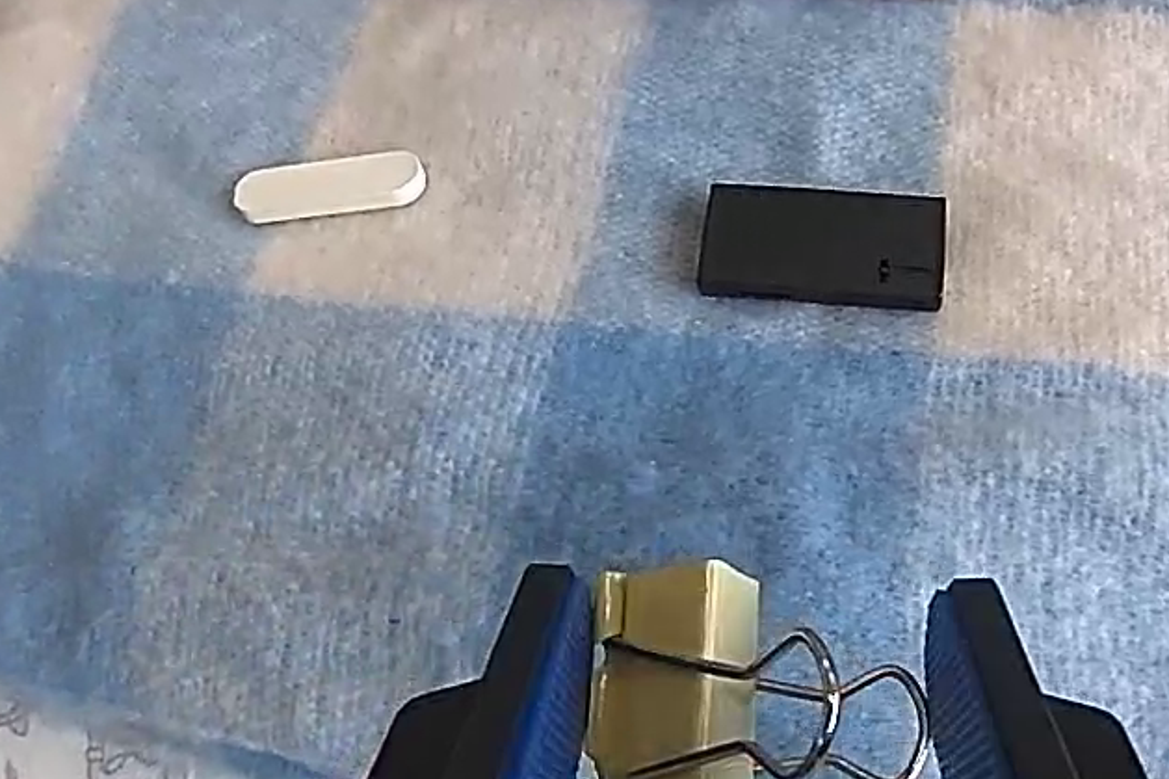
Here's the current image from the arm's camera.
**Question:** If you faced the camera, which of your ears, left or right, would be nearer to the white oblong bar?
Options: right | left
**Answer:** right

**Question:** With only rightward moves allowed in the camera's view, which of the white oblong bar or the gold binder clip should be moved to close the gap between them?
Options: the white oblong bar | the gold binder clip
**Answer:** the white oblong bar

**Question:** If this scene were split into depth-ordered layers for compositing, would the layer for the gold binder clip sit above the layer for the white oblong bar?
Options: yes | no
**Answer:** yes

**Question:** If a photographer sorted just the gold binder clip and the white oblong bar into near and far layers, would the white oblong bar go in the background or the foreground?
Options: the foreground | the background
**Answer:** the background

